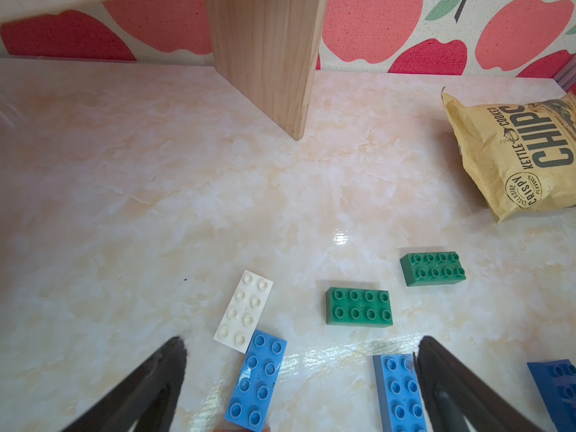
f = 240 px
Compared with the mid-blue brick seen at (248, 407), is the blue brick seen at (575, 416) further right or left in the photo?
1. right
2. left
1
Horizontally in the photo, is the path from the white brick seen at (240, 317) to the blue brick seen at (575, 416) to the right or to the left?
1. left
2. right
2
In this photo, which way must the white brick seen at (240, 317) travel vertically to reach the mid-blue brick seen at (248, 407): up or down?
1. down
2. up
1
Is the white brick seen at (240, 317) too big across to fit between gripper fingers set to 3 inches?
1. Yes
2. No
2
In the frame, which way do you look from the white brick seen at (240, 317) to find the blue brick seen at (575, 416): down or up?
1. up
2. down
2
